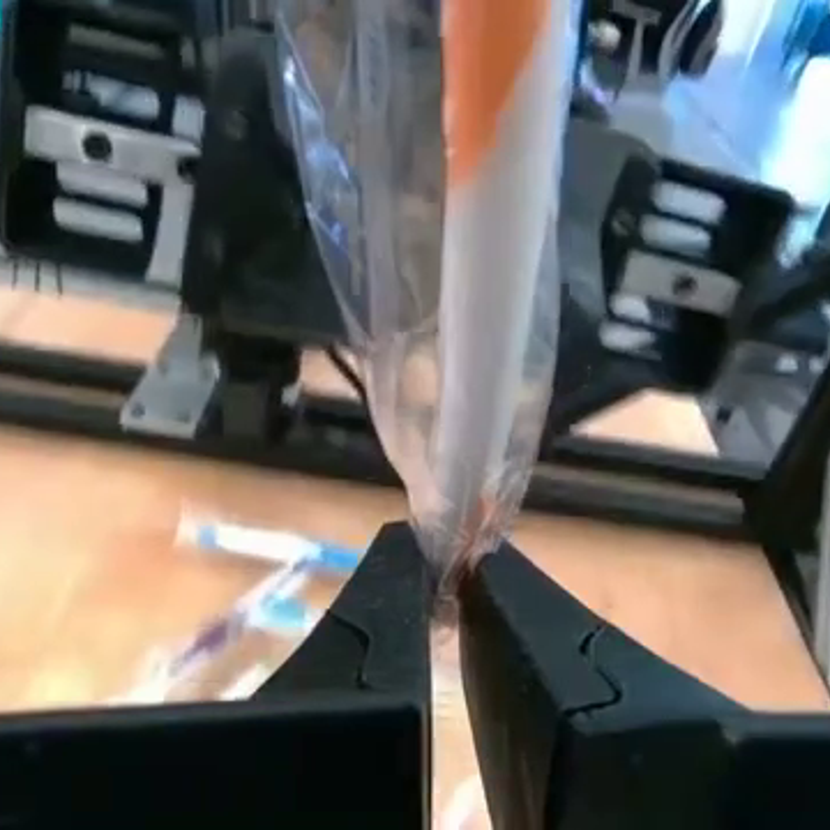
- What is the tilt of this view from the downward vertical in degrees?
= 55
